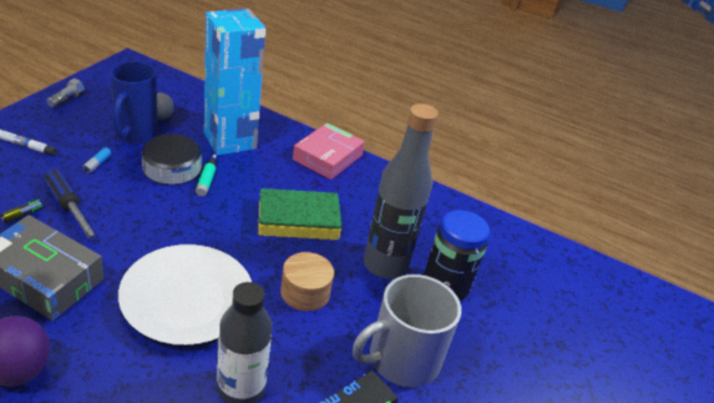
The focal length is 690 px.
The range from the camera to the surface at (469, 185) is 219.4 cm.
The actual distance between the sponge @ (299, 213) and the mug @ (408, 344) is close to 26.8 cm.
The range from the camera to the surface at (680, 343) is 87.9 cm.
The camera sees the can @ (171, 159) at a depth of 94.8 cm.
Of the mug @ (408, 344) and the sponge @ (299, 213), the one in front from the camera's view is the mug.
